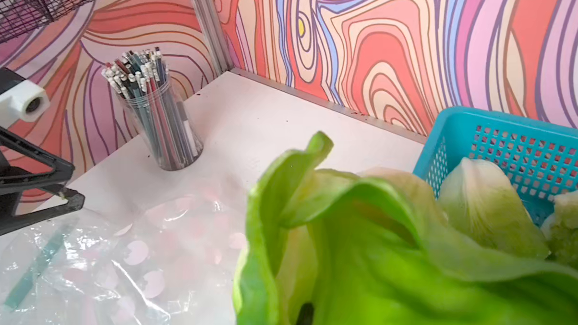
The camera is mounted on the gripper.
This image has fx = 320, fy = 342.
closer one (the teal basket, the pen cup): teal basket
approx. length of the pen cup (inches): 5.7
